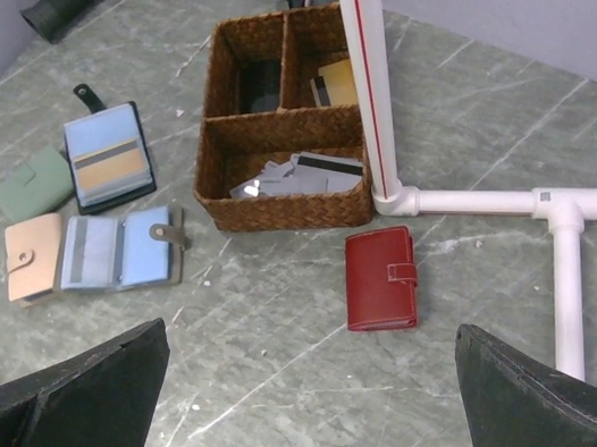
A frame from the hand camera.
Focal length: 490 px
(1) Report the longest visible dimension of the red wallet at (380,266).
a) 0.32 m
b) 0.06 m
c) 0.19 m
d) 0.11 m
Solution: d
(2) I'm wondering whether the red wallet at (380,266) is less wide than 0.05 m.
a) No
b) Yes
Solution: a
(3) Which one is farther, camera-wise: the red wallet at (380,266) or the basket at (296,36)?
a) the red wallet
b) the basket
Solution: b
